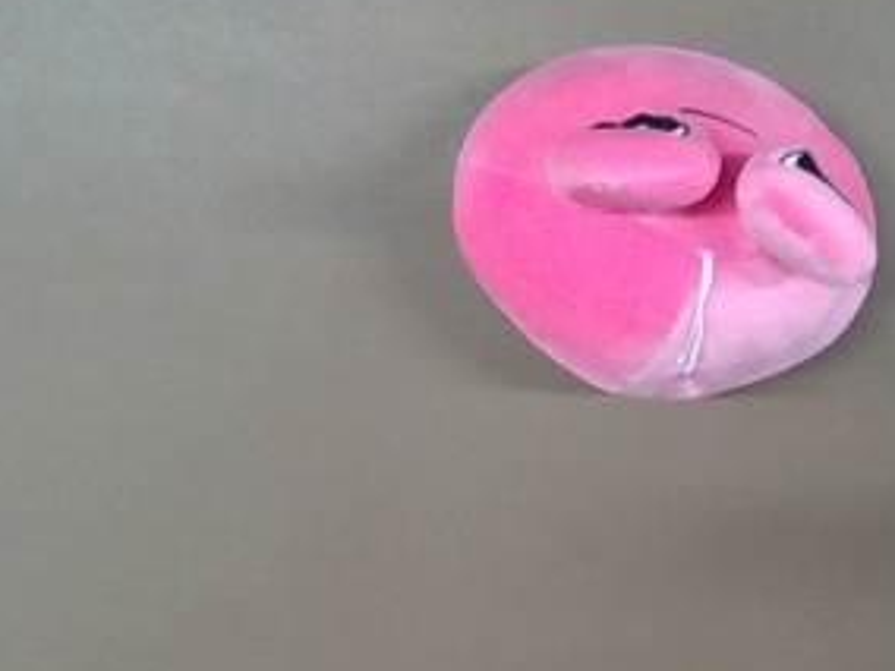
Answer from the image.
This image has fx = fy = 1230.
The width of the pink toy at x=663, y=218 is 16.9 cm.
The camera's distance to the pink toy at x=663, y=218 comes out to 46.7 cm.
